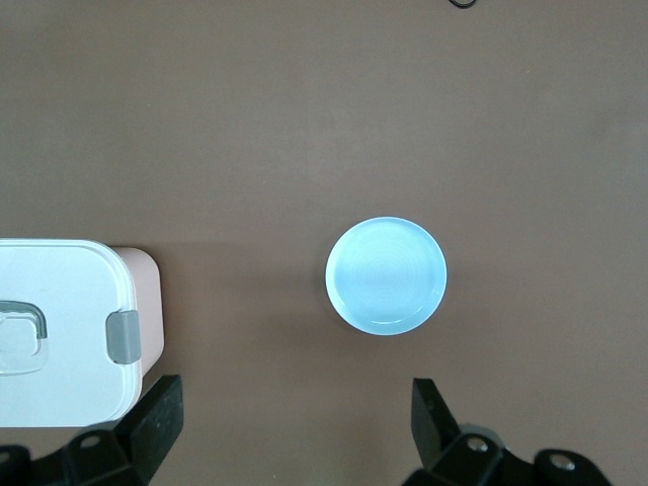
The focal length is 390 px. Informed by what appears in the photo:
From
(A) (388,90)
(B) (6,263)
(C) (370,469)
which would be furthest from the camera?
(C) (370,469)

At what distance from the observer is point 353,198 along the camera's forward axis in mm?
606

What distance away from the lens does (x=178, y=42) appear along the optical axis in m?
0.587

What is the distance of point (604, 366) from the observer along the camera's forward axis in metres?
0.621

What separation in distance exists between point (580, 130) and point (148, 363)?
0.722 meters

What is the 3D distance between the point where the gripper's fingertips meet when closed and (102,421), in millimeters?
447

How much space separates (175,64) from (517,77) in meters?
0.514

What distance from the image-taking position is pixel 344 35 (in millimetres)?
578

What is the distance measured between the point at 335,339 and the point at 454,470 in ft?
1.792

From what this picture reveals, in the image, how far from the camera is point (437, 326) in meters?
0.623

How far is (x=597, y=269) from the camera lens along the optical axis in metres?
0.605

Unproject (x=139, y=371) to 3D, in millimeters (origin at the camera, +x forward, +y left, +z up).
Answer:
(491, 237, -160)

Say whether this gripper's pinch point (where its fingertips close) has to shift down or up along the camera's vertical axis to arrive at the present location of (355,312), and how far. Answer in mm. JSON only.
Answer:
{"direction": "down", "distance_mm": 47}

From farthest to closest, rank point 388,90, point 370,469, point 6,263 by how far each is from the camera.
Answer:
1. point 370,469
2. point 388,90
3. point 6,263

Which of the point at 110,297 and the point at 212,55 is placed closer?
the point at 110,297

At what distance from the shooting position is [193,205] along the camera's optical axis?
0.613 metres

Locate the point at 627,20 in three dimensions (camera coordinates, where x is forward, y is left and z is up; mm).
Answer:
(563, -434, 323)

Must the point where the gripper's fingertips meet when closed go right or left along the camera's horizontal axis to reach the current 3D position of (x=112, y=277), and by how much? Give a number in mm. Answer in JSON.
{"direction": "left", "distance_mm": 243}

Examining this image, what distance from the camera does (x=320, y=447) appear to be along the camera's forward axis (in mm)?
651

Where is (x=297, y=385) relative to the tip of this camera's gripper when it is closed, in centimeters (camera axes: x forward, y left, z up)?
(47.7, 3.7, -17.1)

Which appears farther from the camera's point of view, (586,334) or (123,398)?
(586,334)

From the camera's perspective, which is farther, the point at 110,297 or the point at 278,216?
the point at 278,216

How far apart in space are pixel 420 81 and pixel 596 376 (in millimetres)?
543

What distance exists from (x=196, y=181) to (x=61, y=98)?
0.246 meters

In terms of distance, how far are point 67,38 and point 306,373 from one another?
63.8 centimetres

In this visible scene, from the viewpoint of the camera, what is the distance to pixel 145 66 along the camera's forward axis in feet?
1.944

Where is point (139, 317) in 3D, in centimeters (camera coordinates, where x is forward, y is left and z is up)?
(48.5, 23.3, -9.1)
